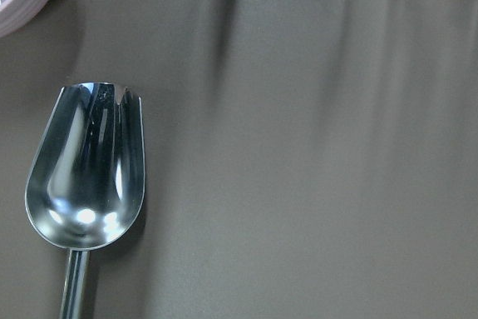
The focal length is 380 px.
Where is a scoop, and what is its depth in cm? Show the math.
Location: (87, 164)
Endpoints: (29, 221), (135, 221)
Size in the image = 135 - 29 = 106 px
Physical size ~ 8.6 cm
Depth = focal length * physical size / size in the image = 380 * 8.6 / 106 = 30.8 cm
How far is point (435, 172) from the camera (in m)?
0.368
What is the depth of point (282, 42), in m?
0.362
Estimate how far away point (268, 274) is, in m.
0.367
